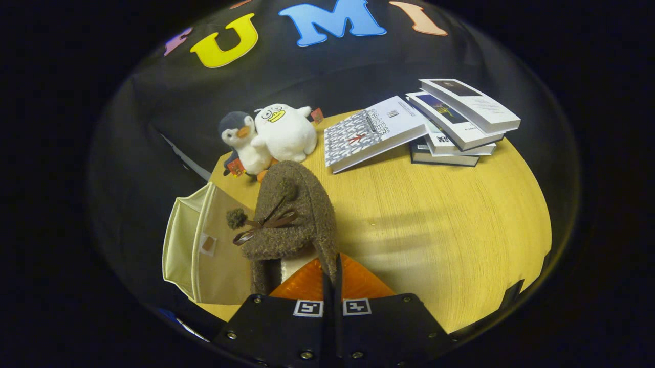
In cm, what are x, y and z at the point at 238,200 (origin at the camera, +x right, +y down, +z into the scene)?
(-30.3, 3.6, 47.9)

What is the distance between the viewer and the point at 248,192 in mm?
480

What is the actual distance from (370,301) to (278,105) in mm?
520

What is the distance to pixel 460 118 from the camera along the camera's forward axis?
25.9 centimetres

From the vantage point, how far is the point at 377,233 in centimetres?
29.3

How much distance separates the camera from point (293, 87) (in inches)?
21.94

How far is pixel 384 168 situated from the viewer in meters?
0.372

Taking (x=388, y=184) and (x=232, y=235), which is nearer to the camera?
(x=232, y=235)

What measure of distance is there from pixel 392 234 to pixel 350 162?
20.1 cm

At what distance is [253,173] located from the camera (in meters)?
0.454

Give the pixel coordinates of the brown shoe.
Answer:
[291,214]

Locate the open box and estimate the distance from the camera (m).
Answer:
[204, 250], 0.208 m

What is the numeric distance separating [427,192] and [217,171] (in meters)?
0.824

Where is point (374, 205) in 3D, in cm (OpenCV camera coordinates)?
(8.3, 3.5, 32.8)

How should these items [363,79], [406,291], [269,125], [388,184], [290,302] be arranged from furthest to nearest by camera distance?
[363,79]
[269,125]
[388,184]
[406,291]
[290,302]

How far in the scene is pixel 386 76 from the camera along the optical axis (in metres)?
0.505

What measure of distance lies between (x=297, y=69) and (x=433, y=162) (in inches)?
24.51

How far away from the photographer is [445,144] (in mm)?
266

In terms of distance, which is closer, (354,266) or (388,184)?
(354,266)
